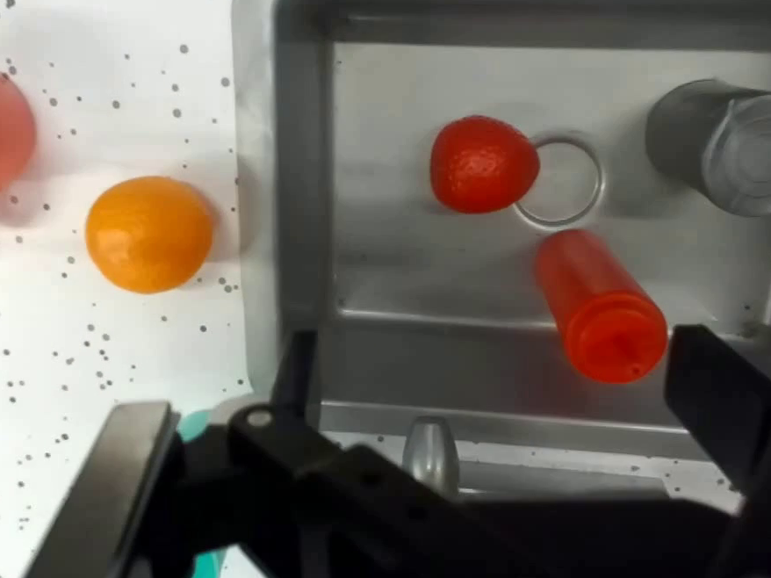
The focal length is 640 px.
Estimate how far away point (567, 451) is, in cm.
25.5
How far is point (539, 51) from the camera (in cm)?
27.9
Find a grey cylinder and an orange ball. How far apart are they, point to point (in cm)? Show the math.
Grey cylinder: at (737, 139), depth ≈ 22.0 cm
Orange ball: at (147, 228), depth ≈ 21.1 cm
Gap in the image plane ≈ 20.0 cm
Depth gap = 22.0 − 21.1 = 0.9 cm
Total distance = √(gap in the image plane² + depth gap²) = √(20.0² + 0.9²) = 20.0 cm
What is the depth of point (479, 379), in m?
0.274
